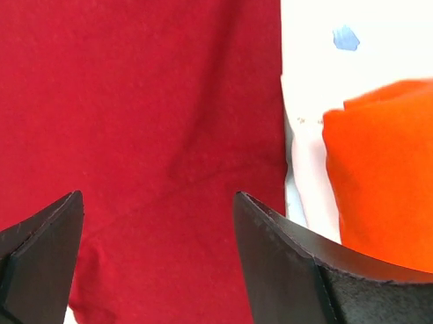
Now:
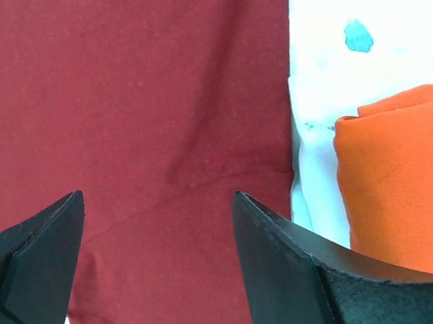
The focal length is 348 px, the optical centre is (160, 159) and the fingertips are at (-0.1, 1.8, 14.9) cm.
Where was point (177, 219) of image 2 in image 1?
[178, 212]
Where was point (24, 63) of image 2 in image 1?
[29, 65]
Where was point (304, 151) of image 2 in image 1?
[297, 144]
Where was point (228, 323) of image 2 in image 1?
[227, 312]
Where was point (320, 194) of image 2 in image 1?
[312, 184]
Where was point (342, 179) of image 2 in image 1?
[331, 168]
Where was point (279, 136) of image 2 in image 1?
[273, 131]
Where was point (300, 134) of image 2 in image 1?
[292, 129]
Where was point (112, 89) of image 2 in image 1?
[114, 89]
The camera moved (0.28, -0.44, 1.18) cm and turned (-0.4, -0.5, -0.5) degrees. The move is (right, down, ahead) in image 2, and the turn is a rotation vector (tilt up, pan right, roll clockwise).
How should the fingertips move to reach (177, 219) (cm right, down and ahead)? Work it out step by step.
Same point in image 1: (178, 212)
Lens distortion: small
With the camera's turn undone = (178, 212) rotated by (0.4, 0.5, 0.5) degrees = (181, 210)
Parallax in y = 210 - 219 = -9 px, too small to triangulate
Estimated depth ~ 25.1 cm
Right of the camera = (x - centre x) * depth / focal length = (177 - 160) * 25.1 / 348 = 1.2 cm
Down from the camera = (y - centre y) * depth / focal length = (219 - 159) * 25.1 / 348 = 4.3 cm
Offset = (right, down, depth) - fingertips = (1.2, 4.3, 25.1) - (-0.1, 1.8, 14.9) = (1.3, 2.5, 10.2) cm
If I closed now, would that point be between the fingertips? no
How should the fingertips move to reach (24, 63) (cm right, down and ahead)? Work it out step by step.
Same point in image 1: (29, 65)
Lens distortion: small
With the camera's turn undone = (29, 65) rotated by (0.4, 0.5, 0.5) degrees = (33, 62)
Parallax in x = 33 - 24 = 9 px, too small to triangulate
Estimated depth ~ 26.8 cm
Right of the camera = (x - centre x) * depth / focal length = (24 - 160) * 26.8 / 348 = -10.5 cm
Down from the camera = (y - centre y) * depth / focal length = (63 - 159) * 26.8 / 348 = -7.4 cm
Offset = (right, down, depth) - fingertips = (-10.5, -7.4, 26.8) - (-0.1, 1.8, 14.9) = (-10.4, -9.2, 11.9) cm
If I closed now, would that point be between the fingertips? no
